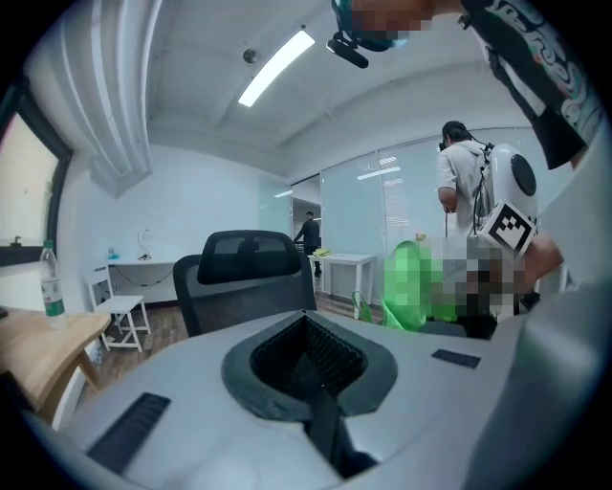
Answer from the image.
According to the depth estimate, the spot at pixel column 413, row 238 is 2.0 meters from the camera.
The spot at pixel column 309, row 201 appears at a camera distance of 3.6 meters.
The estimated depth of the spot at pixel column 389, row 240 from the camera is 2.2 meters.
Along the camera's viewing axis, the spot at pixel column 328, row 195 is 3.1 meters out.
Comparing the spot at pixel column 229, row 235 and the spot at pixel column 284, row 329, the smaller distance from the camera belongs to the spot at pixel column 284, row 329.
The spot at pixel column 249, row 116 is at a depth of 2.5 meters.
